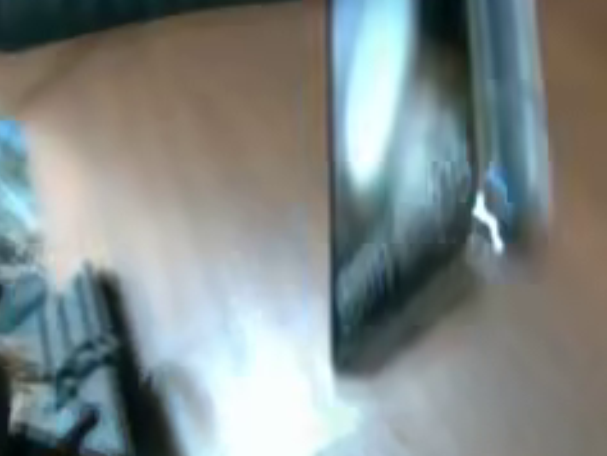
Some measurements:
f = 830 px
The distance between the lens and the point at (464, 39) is 11 cm.
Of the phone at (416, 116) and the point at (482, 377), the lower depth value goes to the phone at (416, 116).
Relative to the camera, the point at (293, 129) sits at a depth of 54 cm.
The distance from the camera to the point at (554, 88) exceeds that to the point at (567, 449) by 10 cm.
